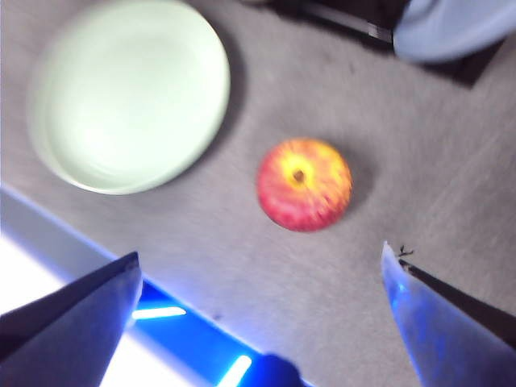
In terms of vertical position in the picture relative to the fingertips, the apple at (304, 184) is further up.
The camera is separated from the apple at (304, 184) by 11 inches.
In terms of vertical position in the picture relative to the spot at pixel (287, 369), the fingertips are further up.
